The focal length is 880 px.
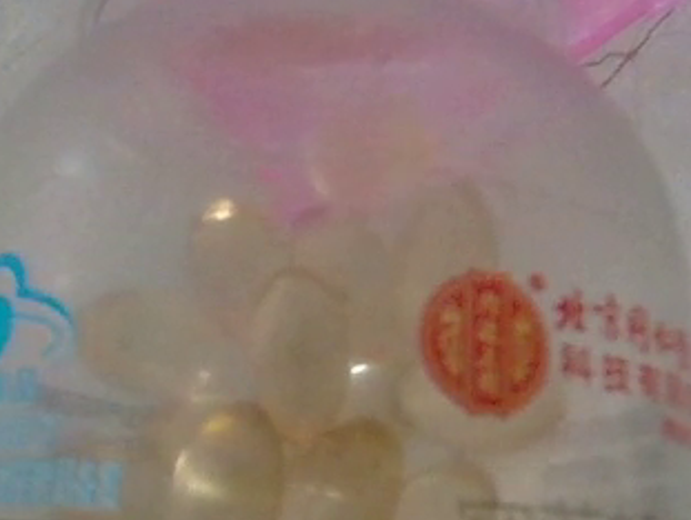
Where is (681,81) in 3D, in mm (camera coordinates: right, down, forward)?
(39, -20, 108)

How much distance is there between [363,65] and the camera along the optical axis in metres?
0.065

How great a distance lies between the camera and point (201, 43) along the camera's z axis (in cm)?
6.6

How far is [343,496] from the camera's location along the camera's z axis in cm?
5.0

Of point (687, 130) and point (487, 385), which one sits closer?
point (487, 385)

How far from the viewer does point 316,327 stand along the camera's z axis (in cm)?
5.4

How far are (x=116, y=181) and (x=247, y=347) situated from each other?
16mm

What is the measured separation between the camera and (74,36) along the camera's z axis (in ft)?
0.346

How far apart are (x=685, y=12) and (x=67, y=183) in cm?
7.7

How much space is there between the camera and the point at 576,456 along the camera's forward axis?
5.4 cm

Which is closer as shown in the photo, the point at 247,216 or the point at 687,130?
the point at 247,216

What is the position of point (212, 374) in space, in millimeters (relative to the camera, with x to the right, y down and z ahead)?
(-8, 7, 53)

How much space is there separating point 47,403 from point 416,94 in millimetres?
33

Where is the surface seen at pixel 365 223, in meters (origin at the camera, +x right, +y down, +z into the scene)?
(0.001, -0.002, 0.058)

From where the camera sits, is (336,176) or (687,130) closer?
(336,176)

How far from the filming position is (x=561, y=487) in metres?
0.052

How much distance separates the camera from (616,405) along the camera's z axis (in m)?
0.056

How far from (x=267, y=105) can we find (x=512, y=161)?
0.68 inches

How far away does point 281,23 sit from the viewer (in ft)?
0.220

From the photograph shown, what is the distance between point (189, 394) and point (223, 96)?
0.022 meters
